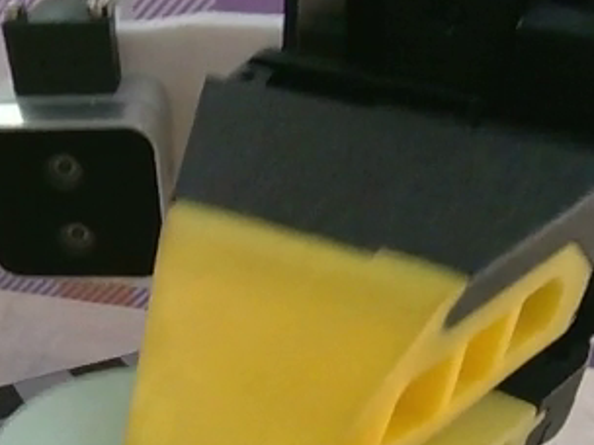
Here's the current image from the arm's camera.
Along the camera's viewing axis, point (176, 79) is 0.162m out.
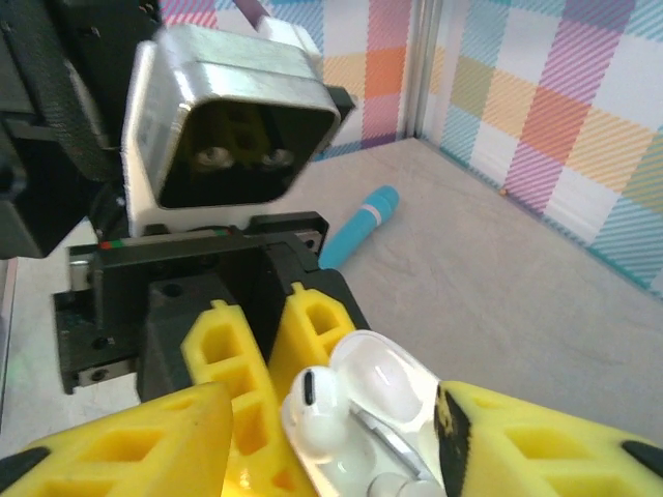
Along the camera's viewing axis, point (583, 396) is 0.402m out.
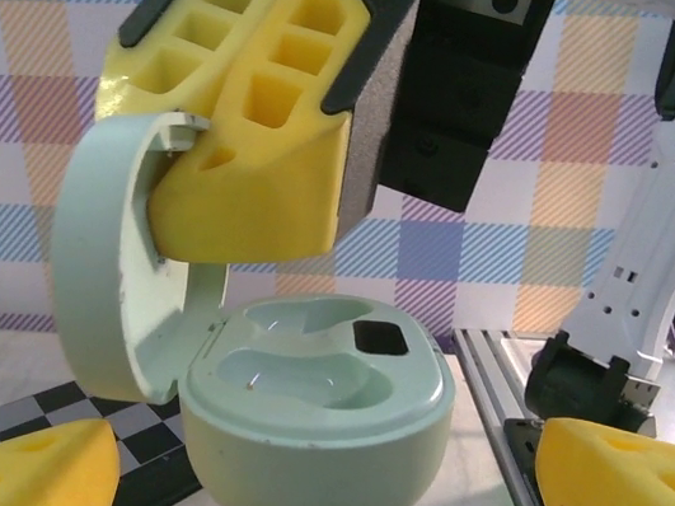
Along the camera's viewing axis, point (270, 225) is 0.092m out.
